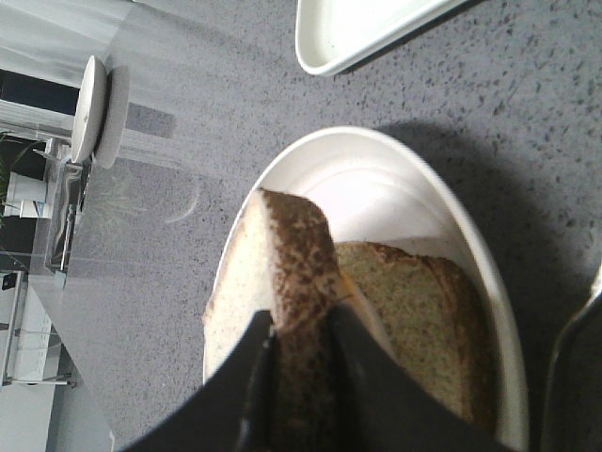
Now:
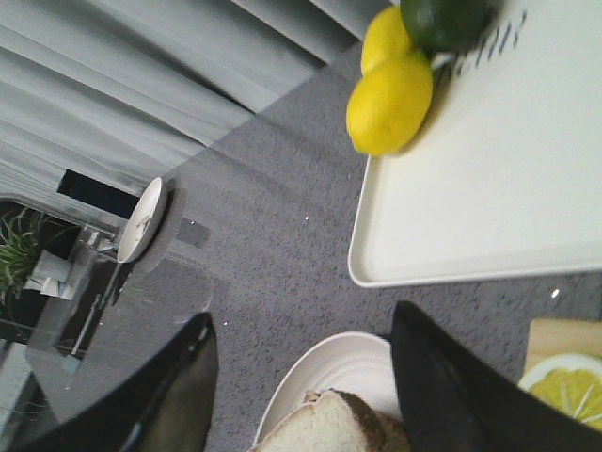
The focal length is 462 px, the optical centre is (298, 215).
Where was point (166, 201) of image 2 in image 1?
[104, 83]
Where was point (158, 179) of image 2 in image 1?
[92, 58]
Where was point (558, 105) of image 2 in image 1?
out of view
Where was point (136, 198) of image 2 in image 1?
[78, 89]
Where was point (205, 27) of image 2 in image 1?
out of view
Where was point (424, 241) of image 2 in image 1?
out of view
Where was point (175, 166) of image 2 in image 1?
[109, 40]
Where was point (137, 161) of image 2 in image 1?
[65, 42]
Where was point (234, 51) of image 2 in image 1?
out of view
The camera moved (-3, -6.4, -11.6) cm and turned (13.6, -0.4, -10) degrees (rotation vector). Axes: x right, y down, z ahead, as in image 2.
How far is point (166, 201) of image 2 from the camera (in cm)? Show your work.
In image 1: (104, 83)
Lens distortion: small
Without the rotation = (104, 83) rotated by (-13.6, 0.4, 10) degrees = (132, 166)
Shift in y = 166 − 201 = -35 px
Pixels from centre = 166 − 215 = -49 px
Depth = (focal length × move down − pixels from centre × move ahead) ÷ shift = (462 × (-6.4) − (-49) × (-11.6)) ÷ (-35) = (-2956.8 − 568.4) ÷ (-35) = -3525.2 ÷ (-35) = 100.7 cm
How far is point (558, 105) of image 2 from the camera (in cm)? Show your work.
In image 1: out of view, so can't triangulate
Estimated depth ≈ 29.2 cm
